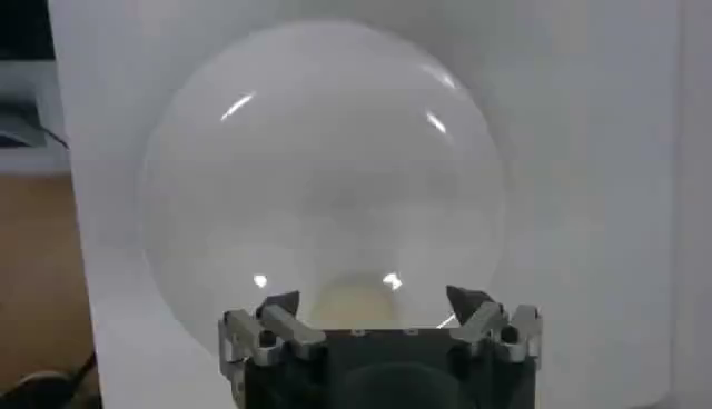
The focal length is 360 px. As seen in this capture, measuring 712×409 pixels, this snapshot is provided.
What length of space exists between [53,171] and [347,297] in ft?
2.74

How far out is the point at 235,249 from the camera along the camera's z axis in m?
0.32

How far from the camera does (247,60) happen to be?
0.29 meters

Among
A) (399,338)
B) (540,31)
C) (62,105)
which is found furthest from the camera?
(540,31)

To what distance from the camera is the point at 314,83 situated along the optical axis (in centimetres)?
30.9

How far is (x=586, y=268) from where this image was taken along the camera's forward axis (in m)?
0.39

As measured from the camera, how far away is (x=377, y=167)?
0.33 m

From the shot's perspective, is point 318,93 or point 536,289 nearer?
point 318,93

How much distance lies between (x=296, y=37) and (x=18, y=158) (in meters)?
0.80

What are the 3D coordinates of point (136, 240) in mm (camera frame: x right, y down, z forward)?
(-193, 27, 312)

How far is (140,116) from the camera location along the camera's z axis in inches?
11.96

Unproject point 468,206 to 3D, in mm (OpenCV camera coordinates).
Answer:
(104, -3, 344)

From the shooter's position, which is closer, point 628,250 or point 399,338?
point 399,338

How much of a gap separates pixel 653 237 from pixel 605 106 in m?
0.16

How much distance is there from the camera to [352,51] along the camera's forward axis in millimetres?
304

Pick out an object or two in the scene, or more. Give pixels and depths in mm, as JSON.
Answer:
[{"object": "bun", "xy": [358, 301], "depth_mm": 341}]

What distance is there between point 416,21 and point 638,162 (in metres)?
0.28

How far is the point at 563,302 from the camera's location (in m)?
0.38
